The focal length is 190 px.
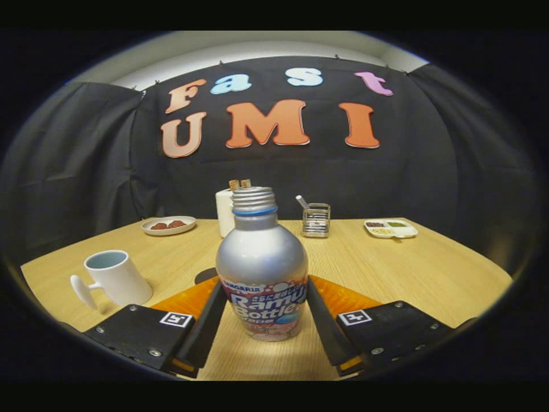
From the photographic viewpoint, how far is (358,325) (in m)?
0.06

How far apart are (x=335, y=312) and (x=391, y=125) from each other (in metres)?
0.88

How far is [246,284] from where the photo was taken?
101mm

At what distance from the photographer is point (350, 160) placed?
700mm

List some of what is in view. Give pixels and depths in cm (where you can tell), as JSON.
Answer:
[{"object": "white divided tray", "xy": [390, 228]}, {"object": "light wooden table", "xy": [421, 269]}, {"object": "small plate", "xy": [168, 226]}, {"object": "dark round coaster", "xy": [205, 277]}, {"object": "white mug", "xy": [115, 278], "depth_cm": 13.4}, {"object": "white holder", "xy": [225, 213], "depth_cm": 48.9}]

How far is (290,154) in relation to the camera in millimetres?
721

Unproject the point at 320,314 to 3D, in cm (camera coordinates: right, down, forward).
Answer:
(2.9, 7.2, 9.1)

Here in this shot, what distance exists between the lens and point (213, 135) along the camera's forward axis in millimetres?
728

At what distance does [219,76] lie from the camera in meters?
0.65

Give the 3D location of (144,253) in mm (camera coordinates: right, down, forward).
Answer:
(-325, 134, 374)

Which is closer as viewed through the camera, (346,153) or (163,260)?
(163,260)

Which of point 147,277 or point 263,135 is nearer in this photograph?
point 147,277

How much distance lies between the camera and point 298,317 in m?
0.13

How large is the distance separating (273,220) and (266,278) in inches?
1.60

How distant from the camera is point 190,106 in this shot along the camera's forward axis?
70.1cm

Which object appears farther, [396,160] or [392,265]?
[396,160]

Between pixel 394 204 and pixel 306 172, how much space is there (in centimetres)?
44.1

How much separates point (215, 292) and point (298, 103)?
795mm
